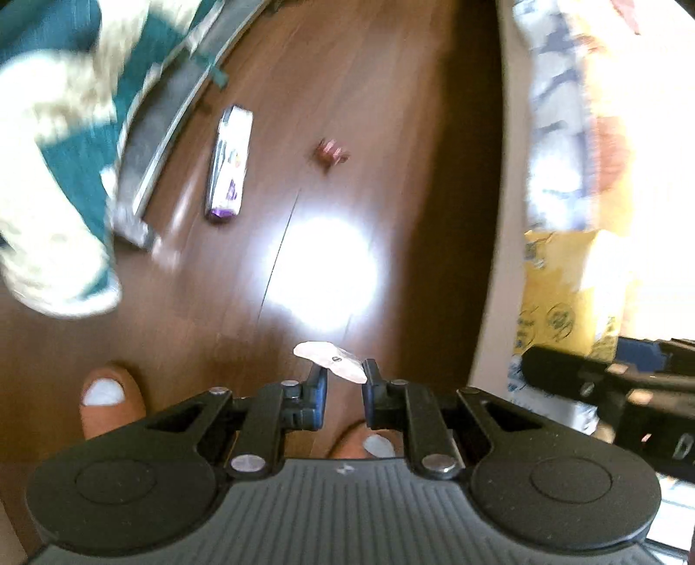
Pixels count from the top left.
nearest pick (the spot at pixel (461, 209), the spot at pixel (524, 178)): the spot at pixel (524, 178)
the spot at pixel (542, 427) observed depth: 6.4 cm
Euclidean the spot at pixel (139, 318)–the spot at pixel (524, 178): 58.7 cm
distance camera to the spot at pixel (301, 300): 49.7 cm
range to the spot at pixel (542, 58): 35.0 cm
